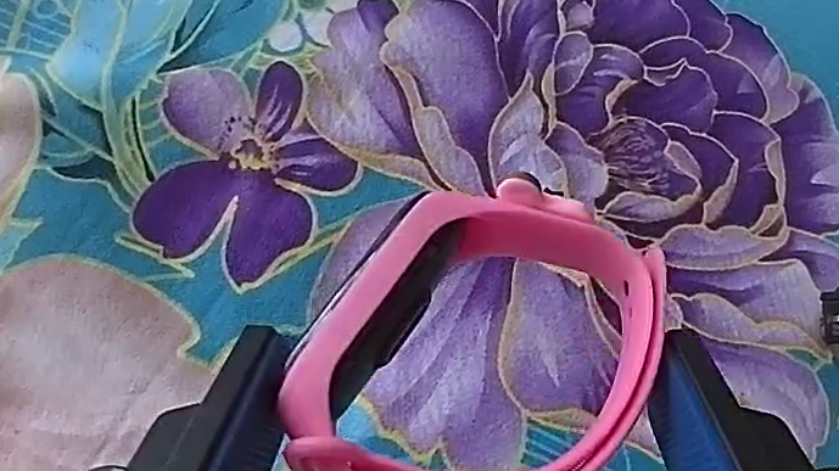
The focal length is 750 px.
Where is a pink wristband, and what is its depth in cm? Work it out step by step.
Position in the image: (540, 228)
Opposite edges: (346, 285), (620, 444)
Apparent span = sqrt((620 - 346)^2 + (444 - 285)^2) = 317 px
Actual span ≈ 4.8 cm
Distance = focal length * actual span / apparent span = 750 * 4.8 / 317 = 11.4 cm
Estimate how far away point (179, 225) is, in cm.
20.0
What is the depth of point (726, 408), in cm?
9.4
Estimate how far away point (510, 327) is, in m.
0.195
